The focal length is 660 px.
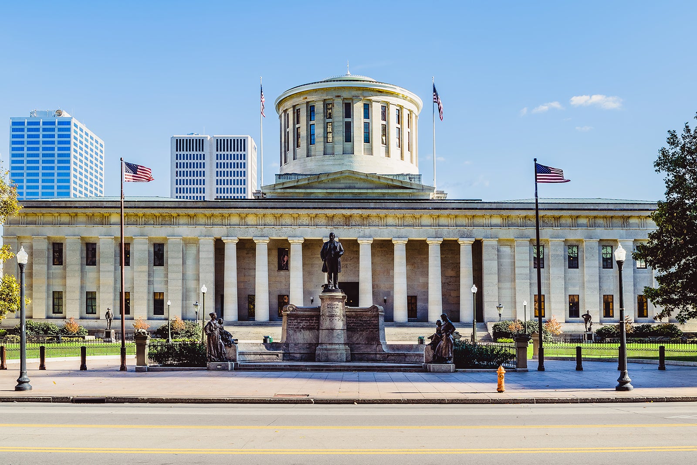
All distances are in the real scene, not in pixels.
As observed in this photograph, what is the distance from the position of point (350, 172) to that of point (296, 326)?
40.2 meters

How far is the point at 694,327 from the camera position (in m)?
61.0

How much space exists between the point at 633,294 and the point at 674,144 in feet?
96.3

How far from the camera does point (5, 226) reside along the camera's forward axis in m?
60.6

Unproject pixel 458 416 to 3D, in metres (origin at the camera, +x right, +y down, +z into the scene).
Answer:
(2.71, 4.52, 16.11)

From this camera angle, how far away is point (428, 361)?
92.6ft

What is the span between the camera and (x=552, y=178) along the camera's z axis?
38.5 meters

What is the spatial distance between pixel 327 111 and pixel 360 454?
219ft

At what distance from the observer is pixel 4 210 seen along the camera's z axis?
39.6 m

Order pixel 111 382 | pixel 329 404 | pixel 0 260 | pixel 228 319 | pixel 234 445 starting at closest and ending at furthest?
pixel 234 445 → pixel 329 404 → pixel 111 382 → pixel 0 260 → pixel 228 319

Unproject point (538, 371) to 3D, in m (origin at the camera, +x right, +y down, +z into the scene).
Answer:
(8.25, 6.05, 28.48)

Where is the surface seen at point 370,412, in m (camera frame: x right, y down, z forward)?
(0.56, 4.68, 17.06)

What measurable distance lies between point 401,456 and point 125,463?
15.0 ft

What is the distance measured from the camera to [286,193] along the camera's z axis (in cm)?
7069

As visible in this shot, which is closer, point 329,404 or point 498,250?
point 329,404

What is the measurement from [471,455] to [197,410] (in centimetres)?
868

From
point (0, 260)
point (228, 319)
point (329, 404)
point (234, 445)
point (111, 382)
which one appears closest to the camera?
point (234, 445)

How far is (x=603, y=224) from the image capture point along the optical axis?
61594 millimetres

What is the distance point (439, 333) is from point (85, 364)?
51.1 feet

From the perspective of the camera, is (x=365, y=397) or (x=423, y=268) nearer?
(x=365, y=397)

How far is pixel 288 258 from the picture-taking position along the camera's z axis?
214 feet

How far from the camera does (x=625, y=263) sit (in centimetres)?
6112

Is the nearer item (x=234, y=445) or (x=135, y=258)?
(x=234, y=445)
